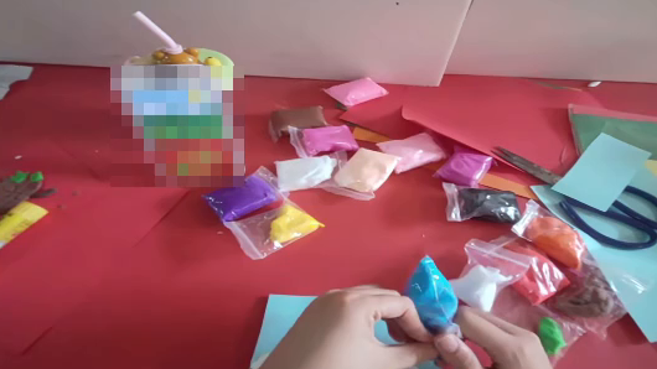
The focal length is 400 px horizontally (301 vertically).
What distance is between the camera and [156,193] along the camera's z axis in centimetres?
44.3

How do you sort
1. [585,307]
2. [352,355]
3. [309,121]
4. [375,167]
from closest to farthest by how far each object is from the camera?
1. [352,355]
2. [585,307]
3. [375,167]
4. [309,121]

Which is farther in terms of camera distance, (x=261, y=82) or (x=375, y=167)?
(x=261, y=82)

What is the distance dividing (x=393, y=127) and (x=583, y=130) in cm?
24.2

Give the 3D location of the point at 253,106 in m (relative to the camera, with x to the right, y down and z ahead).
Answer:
(-0.092, -0.130, 0.505)

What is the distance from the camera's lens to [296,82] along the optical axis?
536 mm

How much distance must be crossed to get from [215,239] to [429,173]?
0.780 ft

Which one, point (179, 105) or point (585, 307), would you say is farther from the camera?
point (179, 105)

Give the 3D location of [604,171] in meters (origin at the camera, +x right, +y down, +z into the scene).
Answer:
(0.315, -0.019, 0.427)

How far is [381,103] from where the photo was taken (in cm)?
51.4

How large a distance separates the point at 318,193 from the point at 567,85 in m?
0.426

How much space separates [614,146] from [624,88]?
0.181 meters

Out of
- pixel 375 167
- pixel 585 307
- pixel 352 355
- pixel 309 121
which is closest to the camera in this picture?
pixel 352 355

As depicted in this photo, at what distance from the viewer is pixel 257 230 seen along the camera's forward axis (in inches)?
15.47

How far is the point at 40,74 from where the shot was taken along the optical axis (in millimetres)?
559

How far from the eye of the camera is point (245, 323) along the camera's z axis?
0.349 meters

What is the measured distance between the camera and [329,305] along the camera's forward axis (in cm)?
25.7

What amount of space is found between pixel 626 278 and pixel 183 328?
383 mm

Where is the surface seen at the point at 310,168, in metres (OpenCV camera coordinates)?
(-0.018, -0.024, 0.434)

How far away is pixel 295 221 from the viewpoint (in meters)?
0.400

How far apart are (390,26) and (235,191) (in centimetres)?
30.8

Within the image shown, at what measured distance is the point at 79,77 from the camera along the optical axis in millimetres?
551
